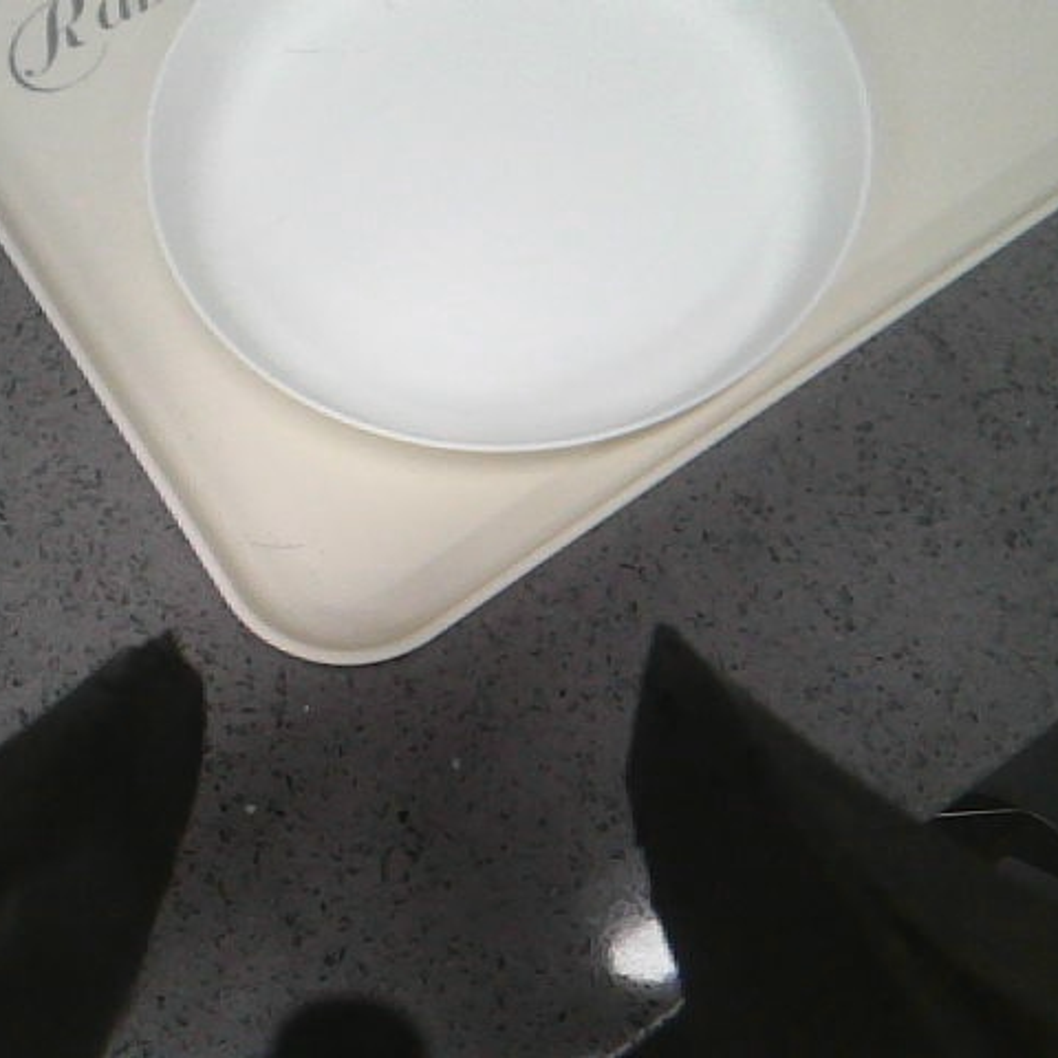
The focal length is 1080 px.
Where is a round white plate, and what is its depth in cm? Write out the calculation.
Position in the image: (503, 225)
Opposite edges: (157, 224), (856, 224)
Size in pixels = 856 - 157 = 699 px
True size: about 17.4 cm
Depth = focal length * true size / size in pixels = 1080 * 17.4 / 699 = 26.9 cm
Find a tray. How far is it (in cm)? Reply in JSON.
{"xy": [351, 541], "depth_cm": 26.1}
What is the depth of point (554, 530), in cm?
25.8
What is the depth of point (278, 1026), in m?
0.22
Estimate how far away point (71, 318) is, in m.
0.28
